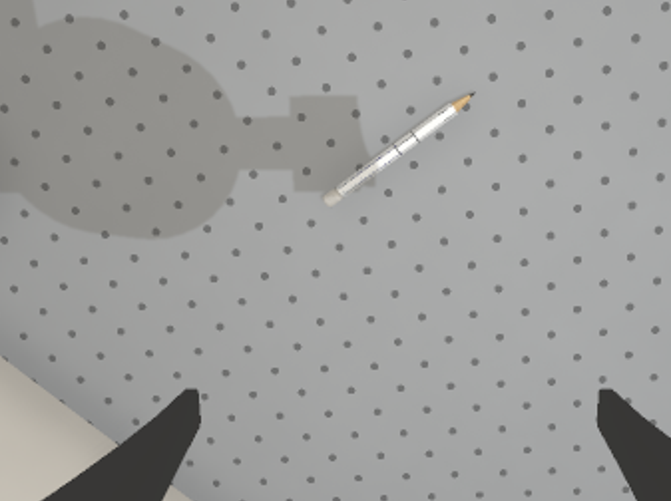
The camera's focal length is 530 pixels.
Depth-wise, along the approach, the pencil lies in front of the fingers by 8.2in.
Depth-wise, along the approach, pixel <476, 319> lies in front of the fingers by 8.4in.
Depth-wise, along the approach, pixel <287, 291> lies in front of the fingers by 8.5in.
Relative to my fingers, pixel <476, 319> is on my right.
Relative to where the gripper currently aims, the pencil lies 0.0in left and 1.7in up.
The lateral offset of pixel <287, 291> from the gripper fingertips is 2.9in left.
